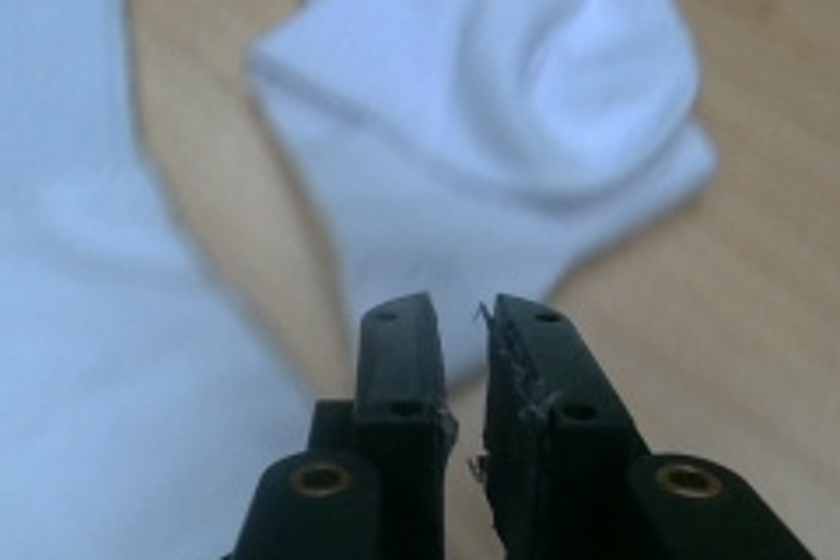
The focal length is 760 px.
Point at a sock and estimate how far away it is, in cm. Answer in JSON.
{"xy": [474, 78], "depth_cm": 15.7}
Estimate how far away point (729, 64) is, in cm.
18.4
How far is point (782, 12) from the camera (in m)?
0.192
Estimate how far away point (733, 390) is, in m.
0.151
